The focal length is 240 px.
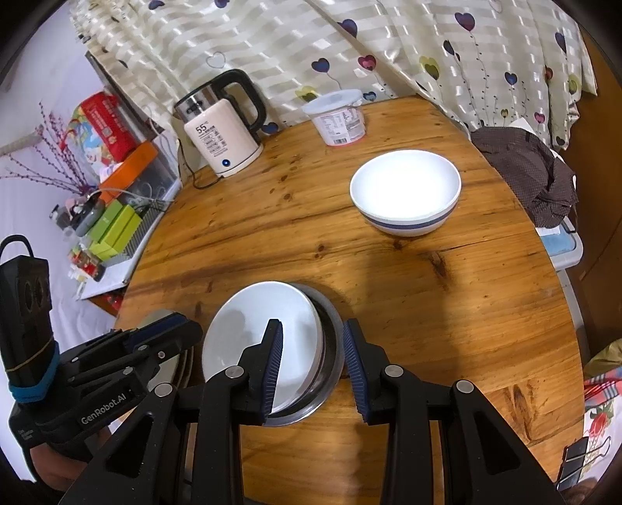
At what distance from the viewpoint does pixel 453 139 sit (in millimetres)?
312

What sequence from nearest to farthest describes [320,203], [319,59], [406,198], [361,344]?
1. [361,344]
2. [406,198]
3. [320,203]
4. [319,59]

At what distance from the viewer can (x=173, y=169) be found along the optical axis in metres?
0.785

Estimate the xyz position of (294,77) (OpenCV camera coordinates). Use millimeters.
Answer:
(-43, -516, 511)

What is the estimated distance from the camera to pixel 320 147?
0.446 meters

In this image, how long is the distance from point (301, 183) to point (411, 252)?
23.4 centimetres

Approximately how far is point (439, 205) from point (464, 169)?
0.379ft

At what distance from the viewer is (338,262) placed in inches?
10.40

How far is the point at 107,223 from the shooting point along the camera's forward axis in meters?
0.535

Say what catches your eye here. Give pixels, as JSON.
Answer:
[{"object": "steel bowl", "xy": [331, 357]}]

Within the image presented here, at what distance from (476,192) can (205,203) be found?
531 mm

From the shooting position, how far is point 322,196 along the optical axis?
0.345 metres

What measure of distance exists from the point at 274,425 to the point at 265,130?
695 millimetres

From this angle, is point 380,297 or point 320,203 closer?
point 380,297

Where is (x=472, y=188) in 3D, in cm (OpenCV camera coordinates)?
(20.6, -9.5, 24.3)

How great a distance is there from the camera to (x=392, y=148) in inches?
13.91

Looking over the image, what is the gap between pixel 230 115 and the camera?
1.486 ft

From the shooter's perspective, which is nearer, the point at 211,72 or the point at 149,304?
the point at 149,304
